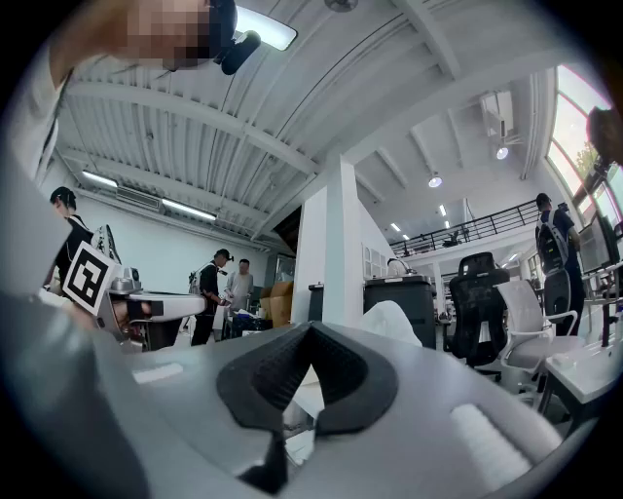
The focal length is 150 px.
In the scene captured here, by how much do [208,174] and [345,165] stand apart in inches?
89.26

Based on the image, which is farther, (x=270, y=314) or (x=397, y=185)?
(x=397, y=185)

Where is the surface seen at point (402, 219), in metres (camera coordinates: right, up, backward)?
(4.509, 1.393, -6.482)

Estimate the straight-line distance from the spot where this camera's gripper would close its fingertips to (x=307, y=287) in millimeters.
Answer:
1962

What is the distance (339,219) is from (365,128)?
3.680 feet

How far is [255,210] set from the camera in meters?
3.08

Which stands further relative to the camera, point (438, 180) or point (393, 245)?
point (393, 245)

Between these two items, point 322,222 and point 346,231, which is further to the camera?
point 322,222

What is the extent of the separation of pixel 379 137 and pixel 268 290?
2432 millimetres

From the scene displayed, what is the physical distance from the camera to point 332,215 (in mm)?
1329

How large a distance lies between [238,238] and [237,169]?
92.87 inches

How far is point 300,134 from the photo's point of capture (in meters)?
1.54

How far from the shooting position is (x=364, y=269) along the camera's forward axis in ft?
8.41

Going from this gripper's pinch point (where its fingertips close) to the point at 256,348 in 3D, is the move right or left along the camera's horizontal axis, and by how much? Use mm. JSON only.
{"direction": "left", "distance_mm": 24}

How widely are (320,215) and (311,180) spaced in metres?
0.67

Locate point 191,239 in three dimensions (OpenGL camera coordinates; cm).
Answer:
(-330.5, 24.4, -340.5)

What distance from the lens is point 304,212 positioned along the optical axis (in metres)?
2.31

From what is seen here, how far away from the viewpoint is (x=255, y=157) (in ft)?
6.12

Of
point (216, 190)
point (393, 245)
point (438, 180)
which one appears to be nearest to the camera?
point (216, 190)

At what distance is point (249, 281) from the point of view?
278.4 cm

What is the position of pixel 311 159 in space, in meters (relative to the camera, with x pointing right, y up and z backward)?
(0.002, 1.259, -1.899)

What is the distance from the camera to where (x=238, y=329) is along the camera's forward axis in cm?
153.3

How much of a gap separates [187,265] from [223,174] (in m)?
2.70

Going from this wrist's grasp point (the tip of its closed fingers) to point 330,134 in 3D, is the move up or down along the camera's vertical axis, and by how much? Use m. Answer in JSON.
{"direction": "up", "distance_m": 1.438}

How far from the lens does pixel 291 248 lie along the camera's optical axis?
3.66m

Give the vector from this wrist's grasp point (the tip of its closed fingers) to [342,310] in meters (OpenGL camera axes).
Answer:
(0.225, -0.382, -0.861)

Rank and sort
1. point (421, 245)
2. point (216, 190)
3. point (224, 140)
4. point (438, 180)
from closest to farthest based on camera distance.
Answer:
1. point (224, 140)
2. point (216, 190)
3. point (438, 180)
4. point (421, 245)
